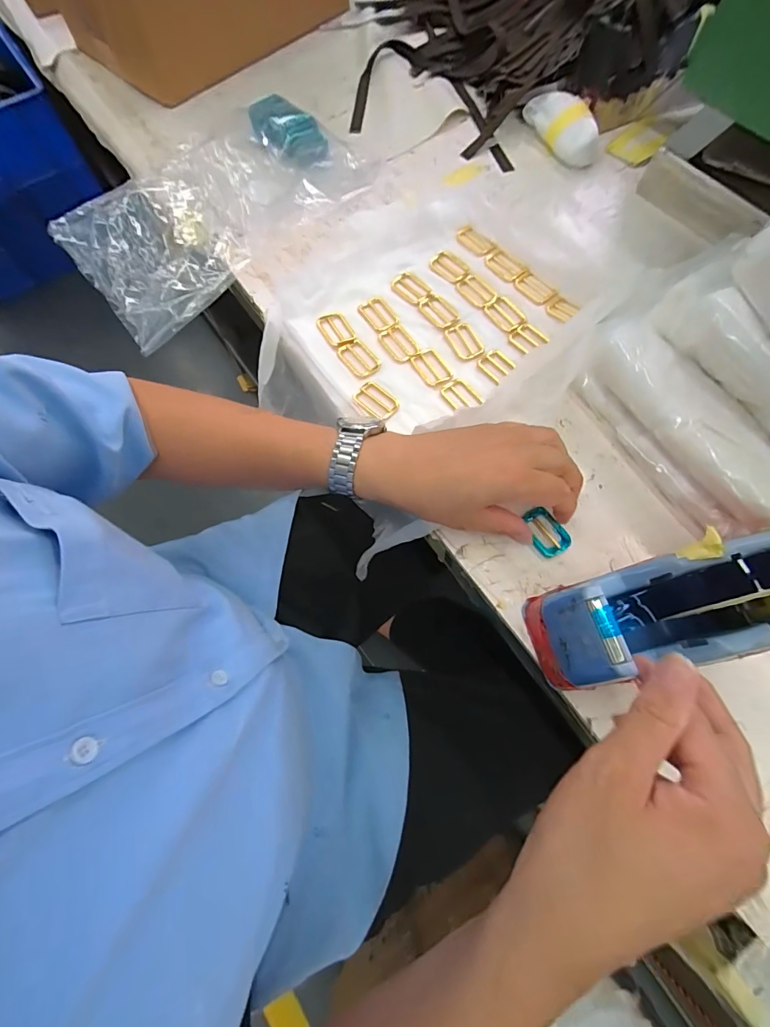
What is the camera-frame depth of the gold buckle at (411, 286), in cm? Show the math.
Edges: (397, 276), (426, 298)
Actual span parallel to the image plane ≈ 4.1 cm
Span in pixels = √((426 - 397)² + (298 - 276)²) = 36 px
Focal length ≈ 420 px
Depth = focal length · actual span / span in pixels = 420 · 4.1 / 36 = 47.8 cm
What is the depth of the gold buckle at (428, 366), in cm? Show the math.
Edges: (418, 351), (443, 385)
Actual span parallel to the image plane ≈ 4.4 cm
Span in pixels = √((443 - 418)² + (385 - 351)²) = 42 px
Depth = focal length · actual span / span in pixels = 420 · 4.4 / 42 = 44.0 cm
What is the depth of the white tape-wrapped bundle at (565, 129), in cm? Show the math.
Edges: (538, 95), (593, 162)
Actual span parallel to the image plane ≈ 11.2 cm
Span in pixels = √((593 - 538)² + (162 - 95)²) = 87 px
Depth = focal length · actual span / span in pixels = 420 · 11.2 / 87 = 54.1 cm
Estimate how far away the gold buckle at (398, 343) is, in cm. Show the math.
Edges: (383, 330), (409, 361)
Actual span parallel to the image plane ≈ 4.3 cm
Span in pixels = √((409 - 383)² + (361 - 330)²) = 40 px
Depth = focal length · actual span / span in pixels = 420 · 4.3 / 40 = 45.1 cm
